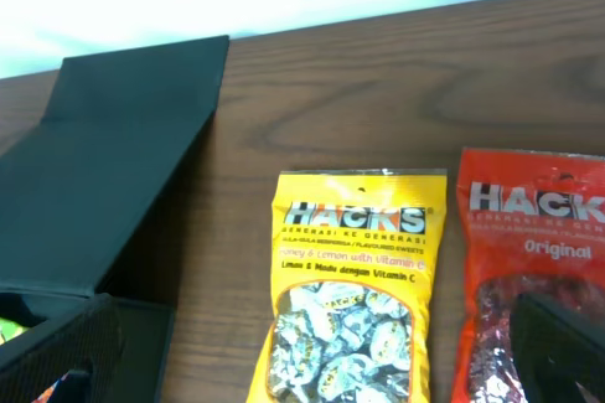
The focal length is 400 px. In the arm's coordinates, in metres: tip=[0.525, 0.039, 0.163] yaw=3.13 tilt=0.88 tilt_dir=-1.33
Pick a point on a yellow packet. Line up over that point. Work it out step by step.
Yellow packet: pixel (357, 217)
Where the gripper would land: (386, 342)
Error right in the image ≈ -0.013 m
Error up in the image ≈ 0.074 m
Image right, in the arm's axes = (cos(yaw), sin(yaw)) = (cos(3.13), sin(3.13)) = (-1.000, 0.012)
Image up, in the arm's axes = (-sin(yaw), cos(yaw)) = (-0.012, -1.000)
Move = error right · image right + error up · image up = -0.013 · (-1.000, 0.012) + 0.074 · (-0.012, -1.000) = (0.012, -0.074) m
Target = tip + move = (0.525, 0.039) + (0.012, -0.074) = (0.537, -0.035) m
Distance to move = √(0.012² + (-0.074)²) = 0.075 m
Lined up before the move (within 0.02 m)? 0.075 ≥ 0.02, so no
